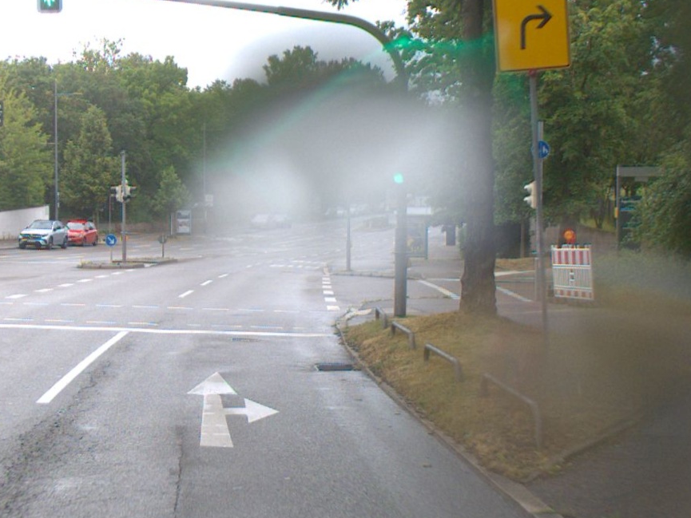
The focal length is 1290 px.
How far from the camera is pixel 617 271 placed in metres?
24.9

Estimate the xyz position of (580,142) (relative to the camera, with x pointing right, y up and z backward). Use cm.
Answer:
(813, 388, -4622)

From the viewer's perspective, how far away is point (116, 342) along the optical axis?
58.2ft

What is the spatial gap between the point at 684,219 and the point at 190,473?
15558mm

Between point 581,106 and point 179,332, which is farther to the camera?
point 581,106

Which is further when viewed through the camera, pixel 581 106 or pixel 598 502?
pixel 581 106

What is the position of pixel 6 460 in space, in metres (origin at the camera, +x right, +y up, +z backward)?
(-2.30, -1.30, -8.58)

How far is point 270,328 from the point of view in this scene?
21.2 m

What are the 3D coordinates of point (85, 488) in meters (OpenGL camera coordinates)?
(-1.58, -1.34, -7.76)

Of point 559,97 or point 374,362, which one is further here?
point 559,97

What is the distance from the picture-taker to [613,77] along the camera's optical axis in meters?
43.1

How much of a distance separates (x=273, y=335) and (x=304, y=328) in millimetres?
1746

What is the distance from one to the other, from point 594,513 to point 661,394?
4117 mm

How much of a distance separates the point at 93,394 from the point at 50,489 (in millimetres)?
4486

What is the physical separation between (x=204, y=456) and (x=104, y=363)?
248 inches

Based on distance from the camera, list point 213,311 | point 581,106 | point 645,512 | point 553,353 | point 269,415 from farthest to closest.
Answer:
point 581,106, point 213,311, point 553,353, point 269,415, point 645,512

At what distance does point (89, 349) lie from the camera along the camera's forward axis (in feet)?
53.9

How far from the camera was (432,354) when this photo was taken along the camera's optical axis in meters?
14.2

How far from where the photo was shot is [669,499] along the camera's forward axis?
7775 mm

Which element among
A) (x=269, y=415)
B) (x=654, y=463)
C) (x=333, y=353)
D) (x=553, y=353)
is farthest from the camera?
(x=333, y=353)

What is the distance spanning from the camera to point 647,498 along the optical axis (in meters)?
7.82

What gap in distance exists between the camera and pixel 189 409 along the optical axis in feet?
36.7

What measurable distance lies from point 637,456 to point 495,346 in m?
5.56
